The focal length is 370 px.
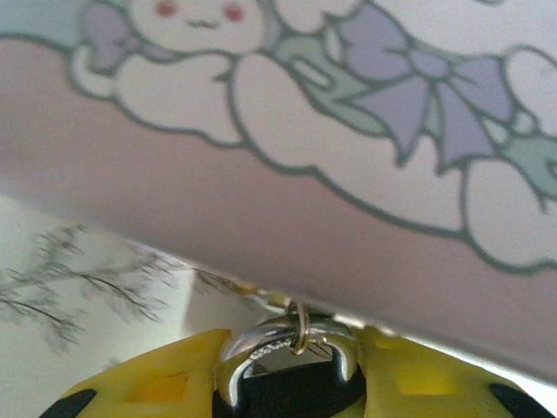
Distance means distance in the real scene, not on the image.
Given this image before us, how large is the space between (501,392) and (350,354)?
0.092ft

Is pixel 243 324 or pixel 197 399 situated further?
pixel 243 324

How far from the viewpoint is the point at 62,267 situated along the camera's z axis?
100 mm

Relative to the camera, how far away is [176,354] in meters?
0.077

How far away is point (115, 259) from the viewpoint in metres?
0.102

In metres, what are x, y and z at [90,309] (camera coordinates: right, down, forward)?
(-0.051, 0.027, 0.098)

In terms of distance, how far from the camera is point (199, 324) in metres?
0.100

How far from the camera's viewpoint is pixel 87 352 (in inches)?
3.74

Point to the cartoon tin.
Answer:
(263, 204)

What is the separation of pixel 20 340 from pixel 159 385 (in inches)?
1.90

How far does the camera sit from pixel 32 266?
0.099m

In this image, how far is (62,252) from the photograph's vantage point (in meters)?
0.101

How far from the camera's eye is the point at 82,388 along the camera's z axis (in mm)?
65

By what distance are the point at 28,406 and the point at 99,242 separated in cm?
4.3

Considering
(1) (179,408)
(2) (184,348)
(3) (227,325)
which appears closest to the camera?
(1) (179,408)

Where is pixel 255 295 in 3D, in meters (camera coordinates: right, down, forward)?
(-0.007, 0.024, 0.103)

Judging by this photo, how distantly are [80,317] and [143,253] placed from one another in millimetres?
23

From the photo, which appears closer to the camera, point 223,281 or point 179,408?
point 179,408
